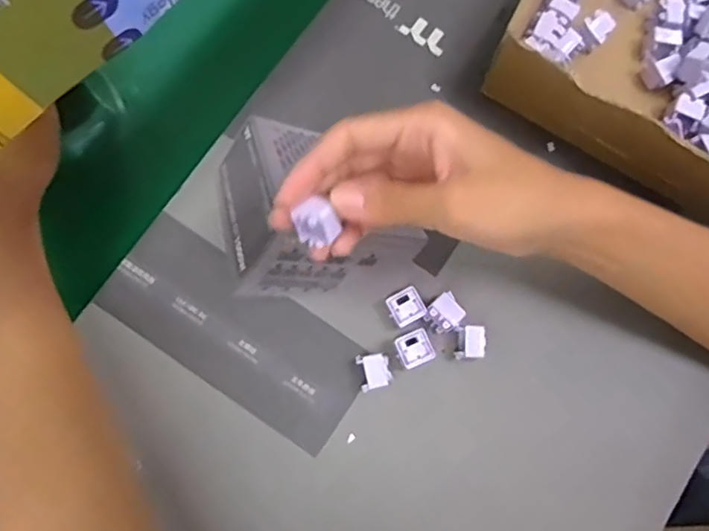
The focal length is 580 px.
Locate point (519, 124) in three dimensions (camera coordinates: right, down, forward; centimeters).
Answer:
(11.3, -9.7, 39.1)

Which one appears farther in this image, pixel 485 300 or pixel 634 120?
pixel 485 300

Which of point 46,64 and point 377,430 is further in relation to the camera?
point 377,430

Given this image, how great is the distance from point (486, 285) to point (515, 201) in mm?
107

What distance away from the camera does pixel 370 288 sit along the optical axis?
37.1cm

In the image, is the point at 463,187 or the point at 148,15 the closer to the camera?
the point at 148,15

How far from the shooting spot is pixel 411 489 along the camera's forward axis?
0.349 metres

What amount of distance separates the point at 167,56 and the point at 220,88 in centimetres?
5.3

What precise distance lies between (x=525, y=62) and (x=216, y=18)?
299 millimetres

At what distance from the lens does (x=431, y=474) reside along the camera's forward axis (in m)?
0.349

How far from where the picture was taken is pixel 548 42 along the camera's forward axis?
0.378 metres

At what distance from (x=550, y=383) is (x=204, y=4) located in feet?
1.364

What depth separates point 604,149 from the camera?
36.9cm

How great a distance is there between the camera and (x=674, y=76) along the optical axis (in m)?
0.375

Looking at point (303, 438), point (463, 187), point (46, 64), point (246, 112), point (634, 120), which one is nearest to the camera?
point (46, 64)

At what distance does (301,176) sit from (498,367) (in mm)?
177

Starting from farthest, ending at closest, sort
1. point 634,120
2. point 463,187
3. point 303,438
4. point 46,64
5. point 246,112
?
point 246,112
point 303,438
point 634,120
point 463,187
point 46,64

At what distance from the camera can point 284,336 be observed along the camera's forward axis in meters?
0.365

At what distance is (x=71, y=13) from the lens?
14.1cm

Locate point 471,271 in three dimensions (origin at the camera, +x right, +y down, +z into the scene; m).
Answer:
(0.075, 0.004, 0.365)

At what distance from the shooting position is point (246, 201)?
1.247 ft

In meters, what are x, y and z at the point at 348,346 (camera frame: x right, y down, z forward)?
(-0.004, 0.051, 0.363)

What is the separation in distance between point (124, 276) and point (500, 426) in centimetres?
25.2
